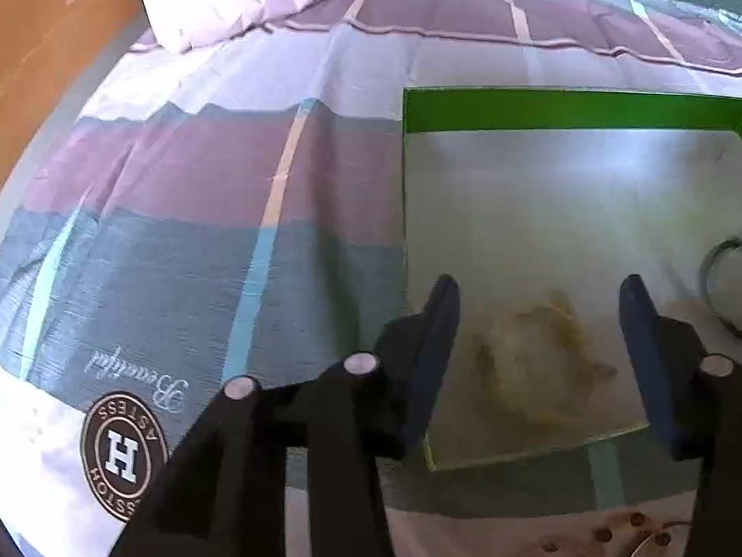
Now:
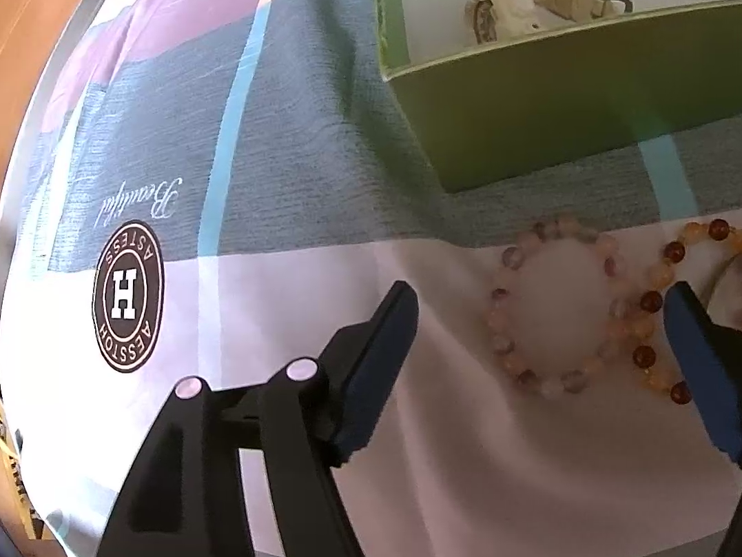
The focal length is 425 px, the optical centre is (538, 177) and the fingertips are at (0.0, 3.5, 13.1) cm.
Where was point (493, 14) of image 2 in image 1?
[494, 366]
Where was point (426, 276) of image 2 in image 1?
[429, 540]
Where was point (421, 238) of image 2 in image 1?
[425, 513]
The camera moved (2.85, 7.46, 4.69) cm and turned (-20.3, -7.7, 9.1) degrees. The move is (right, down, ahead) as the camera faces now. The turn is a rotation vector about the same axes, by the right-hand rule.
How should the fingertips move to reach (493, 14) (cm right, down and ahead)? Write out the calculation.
In image 1: (494, 366)
Lens distortion: too large to triangulate
Depth ≈ 14.3 cm
Right of the camera ≈ -1.6 cm
Down from the camera ≈ -5.8 cm
From the fingertips = (right, down, depth) − fingertips = (-1.6, -5.8, 14.3) − (0.0, 3.5, 13.1) = (-1.6, -9.3, 1.2) cm
Between the fingers? no
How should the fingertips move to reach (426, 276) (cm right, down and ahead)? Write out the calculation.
In image 1: (429, 540)
Lens distortion: too large to triangulate
Depth ≈ 13.3 cm
Right of the camera ≈ -3.7 cm
Down from the camera ≈ 3.2 cm
From the fingertips = (right, down, depth) − fingertips = (-3.7, 3.2, 13.3) − (0.0, 3.5, 13.1) = (-3.7, -0.3, 0.2) cm
Between the fingers? maybe
